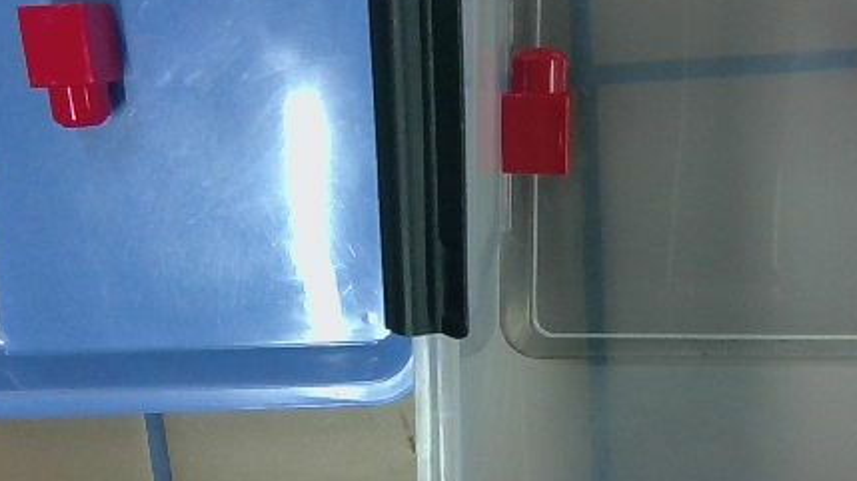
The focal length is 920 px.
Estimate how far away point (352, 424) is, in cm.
50.3
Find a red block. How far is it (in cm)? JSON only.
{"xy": [70, 38], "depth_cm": 42.6}
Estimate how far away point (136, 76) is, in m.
0.46
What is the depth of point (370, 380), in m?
0.47
